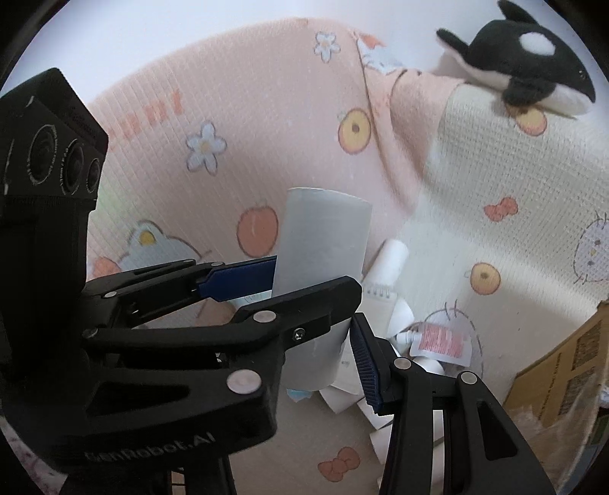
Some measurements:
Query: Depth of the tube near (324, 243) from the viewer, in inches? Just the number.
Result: 3.6
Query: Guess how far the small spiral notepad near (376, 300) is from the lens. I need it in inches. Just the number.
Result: 10.8
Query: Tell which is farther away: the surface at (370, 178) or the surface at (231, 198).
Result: surface at (370, 178)
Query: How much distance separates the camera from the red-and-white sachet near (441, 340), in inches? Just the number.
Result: 9.1
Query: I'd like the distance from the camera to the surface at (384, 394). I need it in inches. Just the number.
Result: 2.5
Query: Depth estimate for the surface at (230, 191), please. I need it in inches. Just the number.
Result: 10.3
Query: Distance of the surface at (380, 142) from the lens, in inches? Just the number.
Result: 12.3
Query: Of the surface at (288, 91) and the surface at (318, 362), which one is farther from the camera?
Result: surface at (288, 91)
